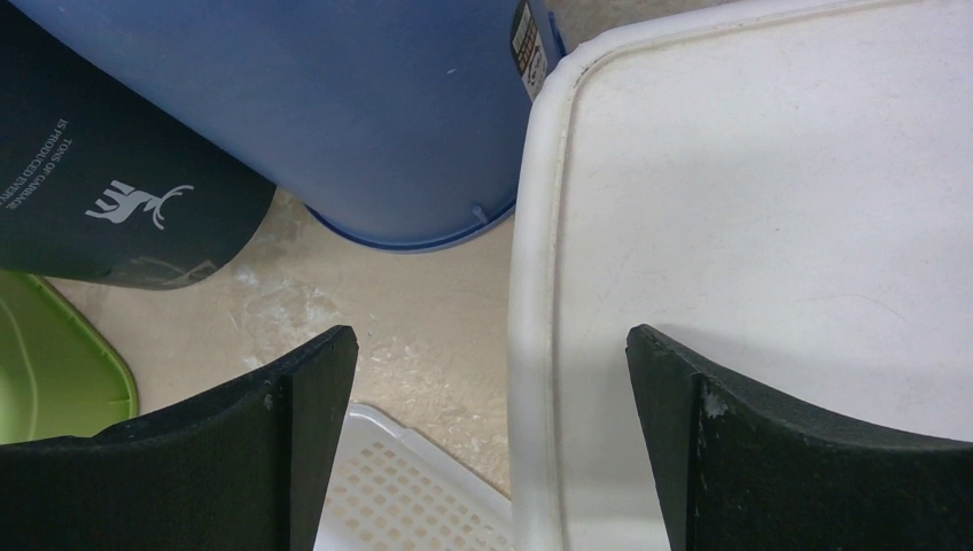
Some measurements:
**Tell me how much farther the gripper must advance to line up with the white logo. [millimetres]**
148 millimeters

**Give the lateral move that would center the gripper on the white logo. [millimetres]**
left: 223 millimeters

